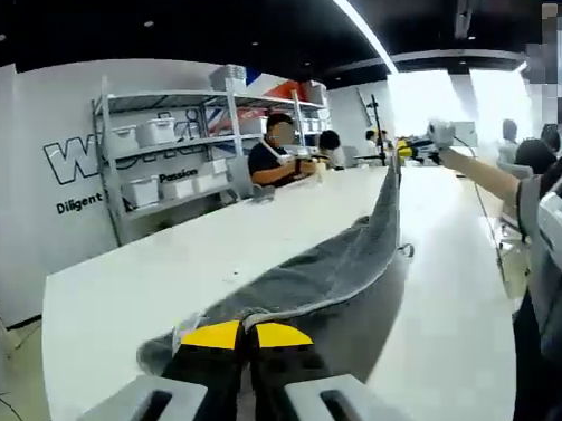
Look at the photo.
camera-to-point at (x=154, y=149) distance = 6 ft.
shallower of the point at (x=362, y=75) and the point at (x=209, y=209) = The point at (x=209, y=209).
the point at (x=415, y=50) observed depth = 12 ft.
